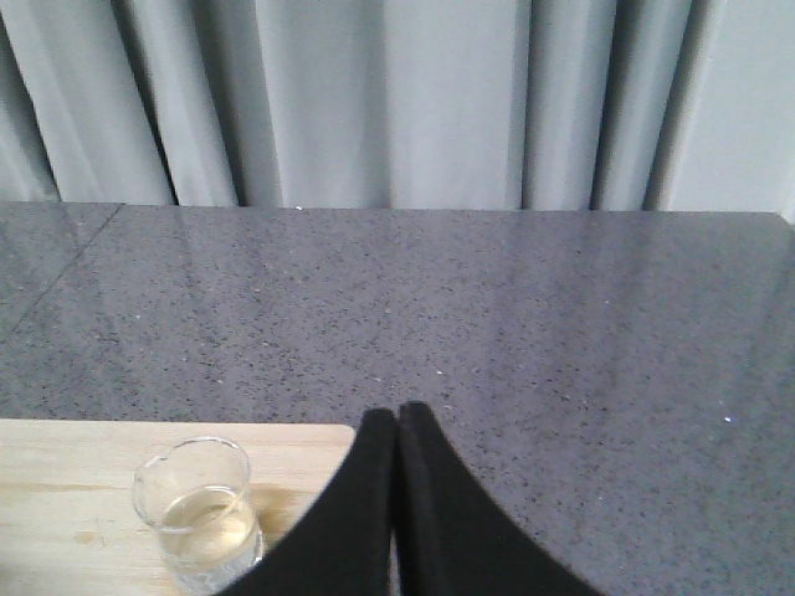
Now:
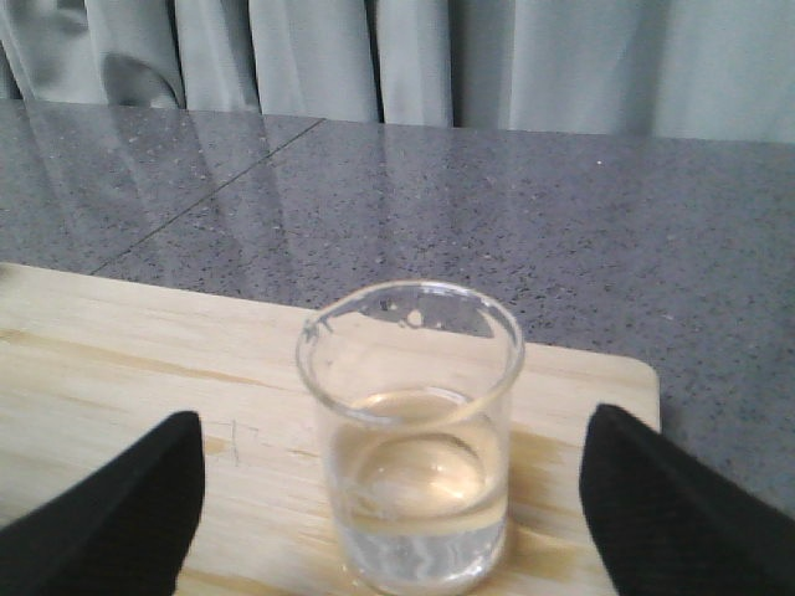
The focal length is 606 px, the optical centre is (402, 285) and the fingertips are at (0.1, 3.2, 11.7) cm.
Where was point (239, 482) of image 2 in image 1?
[107, 557]
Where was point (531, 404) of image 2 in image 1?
[283, 468]
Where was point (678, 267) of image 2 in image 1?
[389, 337]
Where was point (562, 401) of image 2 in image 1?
[300, 463]
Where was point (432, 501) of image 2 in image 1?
[221, 547]
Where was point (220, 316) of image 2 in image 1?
[69, 438]
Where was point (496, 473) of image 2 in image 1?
[249, 524]
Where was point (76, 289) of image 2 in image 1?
out of view
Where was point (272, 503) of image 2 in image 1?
[130, 565]
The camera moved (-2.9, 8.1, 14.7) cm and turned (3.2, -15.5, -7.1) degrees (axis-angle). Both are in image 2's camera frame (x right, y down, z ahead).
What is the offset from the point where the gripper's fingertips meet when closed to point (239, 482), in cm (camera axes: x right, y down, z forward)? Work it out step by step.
In image 1: (107, 557)
Lens distortion: small
Without the rotation = (107, 557) rotated by (-3.2, 15.5, 7.1) degrees = (255, 544)
Disparity in y = 544 − 482 = 62 px
Pixels from centre = 544 − 285 = 259 px
Depth = (focal length × move down − pixels from centre × move ahead) / disparity = (606 × 8.1 − 259 × 14.7) / 62 = (4908.6 − 3807.3) / 62 = 1101.3 / 62 = 17.8 cm
Right of the camera = (x − centre x) × depth / focal length = (239 − 402) × 17.8 / 606 = -4.8 cm
Down from the camera = (y − centre y) × depth / focal length = (482 − 285) × 17.8 / 606 = 5.8 cm
Offset = (right, down, depth) − fingertips = (-4.8, 5.8, 17.8) − (0.1, 3.2, 11.7) = (-4.9, 2.6, 6.1) cm
If I closed now, would that point be between the fingertips? no
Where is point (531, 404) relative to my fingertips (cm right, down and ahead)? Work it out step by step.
In image 1: (283, 468)
Lens distortion: small
Without the rotation = (283, 468) rotated by (-3.2, 15.5, 7.1) degrees = (424, 495)
Disparity in x = 424 − 531 = -107 px
Pixels from centre = 424 − 402 = 22 px
Depth = (focal length × move right − pixels from centre × move ahead) / disparity = (606 × (-2.9) − 22 × 14.7) / (-107) = (-1757.4 − 323.4) / (-107) = -2080.8 / (-107) = 19.4 cm
Right of the camera = (x − centre x) × depth / focal length = (531 − 402) × 19.4 / 606 = 4.1 cm
Down from the camera = (y − centre y) × depth / focal length = (404 − 285) × 19.4 / 606 = 3.8 cm
Offset = (right, down, depth) − fingertips = (4.1, 3.8, 19.4) − (0.1, 3.2, 11.7) = (4.0, 0.6, 7.7) cm
If I closed now, would that point be between the fingertips? no
